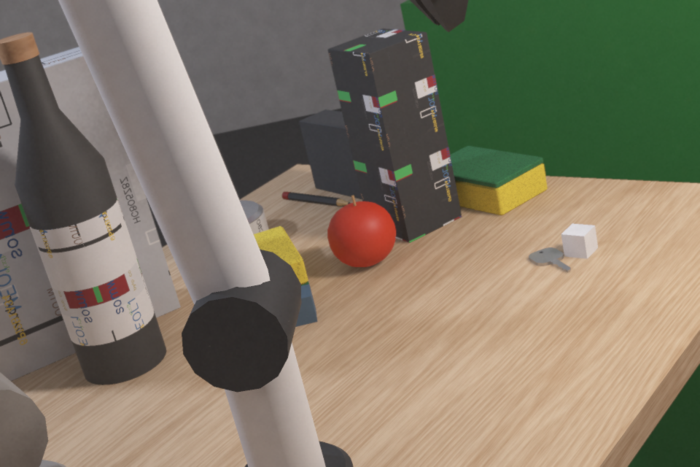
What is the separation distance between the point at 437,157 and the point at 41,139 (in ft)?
1.288

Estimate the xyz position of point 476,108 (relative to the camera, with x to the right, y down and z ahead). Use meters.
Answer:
(0.184, -0.182, 1.525)

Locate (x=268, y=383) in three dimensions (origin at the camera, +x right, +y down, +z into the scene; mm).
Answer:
(-48, 89, 619)

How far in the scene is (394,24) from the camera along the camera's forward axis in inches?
159.59

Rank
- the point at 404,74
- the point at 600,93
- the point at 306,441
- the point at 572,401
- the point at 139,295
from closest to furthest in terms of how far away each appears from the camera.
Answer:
the point at 306,441 < the point at 572,401 < the point at 139,295 < the point at 404,74 < the point at 600,93

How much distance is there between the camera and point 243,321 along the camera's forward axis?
0.590 m

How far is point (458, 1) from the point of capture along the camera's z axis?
2.752 feet

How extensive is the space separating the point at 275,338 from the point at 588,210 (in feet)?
1.714

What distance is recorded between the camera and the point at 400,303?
0.933 meters

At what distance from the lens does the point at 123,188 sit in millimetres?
970

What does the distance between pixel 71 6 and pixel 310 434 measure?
290 mm

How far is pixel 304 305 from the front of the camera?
0.929 meters

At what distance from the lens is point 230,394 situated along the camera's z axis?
631 mm

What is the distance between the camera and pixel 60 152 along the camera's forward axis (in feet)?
2.769

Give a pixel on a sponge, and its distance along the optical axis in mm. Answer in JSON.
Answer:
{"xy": [496, 179], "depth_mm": 1057}

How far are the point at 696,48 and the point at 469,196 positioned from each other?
410 mm

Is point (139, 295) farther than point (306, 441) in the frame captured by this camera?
Yes

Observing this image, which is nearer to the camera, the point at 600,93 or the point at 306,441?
the point at 306,441

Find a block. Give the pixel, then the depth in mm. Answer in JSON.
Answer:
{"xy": [580, 241], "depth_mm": 931}
